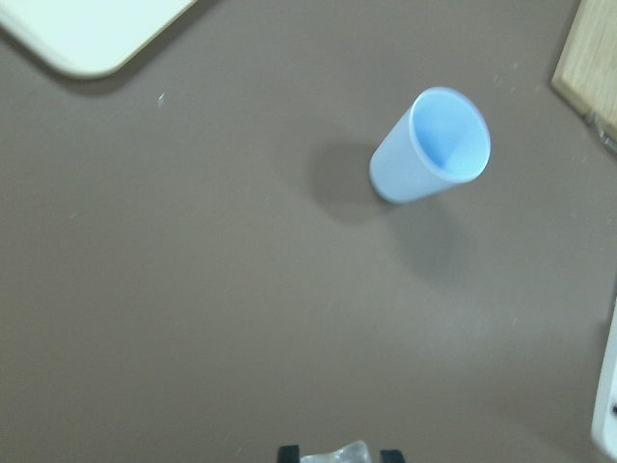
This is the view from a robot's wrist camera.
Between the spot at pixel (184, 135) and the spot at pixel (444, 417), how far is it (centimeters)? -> 31.7 centimeters
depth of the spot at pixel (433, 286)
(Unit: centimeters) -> 40.9 centimeters
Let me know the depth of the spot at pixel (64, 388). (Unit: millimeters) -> 283 millimeters
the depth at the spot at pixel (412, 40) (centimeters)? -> 48.4 centimeters
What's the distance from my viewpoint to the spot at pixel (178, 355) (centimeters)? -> 31.4 centimeters
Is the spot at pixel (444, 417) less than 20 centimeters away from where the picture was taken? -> no
